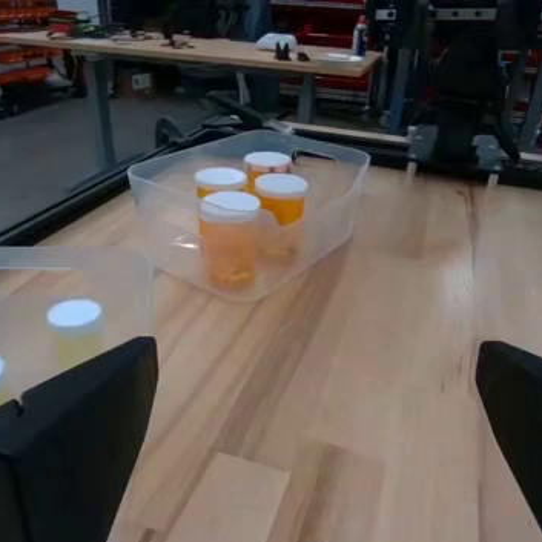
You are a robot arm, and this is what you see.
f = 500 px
gripper lateral delta to the round white cap at pixel [226, 206] (millimeters; positive means left): 54
the round white cap at pixel [226, 206] approach depth from the fingertips (millimeters): 278
